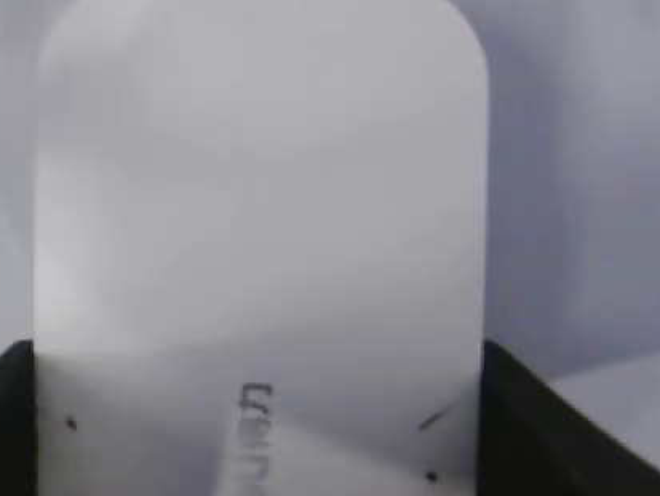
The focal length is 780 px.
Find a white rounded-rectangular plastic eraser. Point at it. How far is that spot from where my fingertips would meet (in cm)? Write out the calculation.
Where the fingertips would meet: pixel (251, 389), depth ≈ 12.1 cm
White rounded-rectangular plastic eraser: pixel (261, 202), depth ≈ 10.3 cm
Forward = object depth − fingertip depth = 10.3 − 12.1 = -1.8 cm
Right of the fingertips ≈ 0.1 cm
Down from the fingertips ≈ -2.8 cm
Distance = √(forward² + right² + down²) = √((-1.8)² + 0.1² + (-2.8)²) = 3.3 cm
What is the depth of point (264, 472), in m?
0.106
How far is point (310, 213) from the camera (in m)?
0.103
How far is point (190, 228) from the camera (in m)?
0.103
